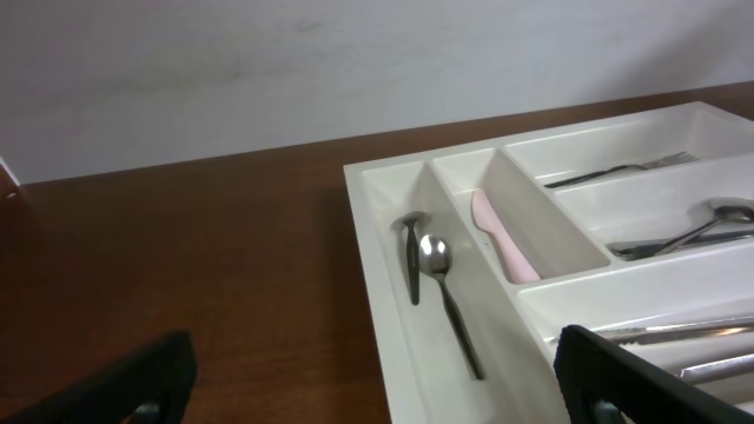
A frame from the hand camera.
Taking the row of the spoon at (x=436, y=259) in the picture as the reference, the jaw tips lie below it.
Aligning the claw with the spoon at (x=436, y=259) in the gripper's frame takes 5.1 centimetres to the right and 11.1 centimetres down.
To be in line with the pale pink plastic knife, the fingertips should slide 12.3 centimetres to the right.
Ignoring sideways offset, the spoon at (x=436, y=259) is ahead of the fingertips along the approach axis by 21.1 centimetres.
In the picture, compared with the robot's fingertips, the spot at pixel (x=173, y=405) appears lower.
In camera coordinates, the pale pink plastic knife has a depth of 32.6 centimetres.
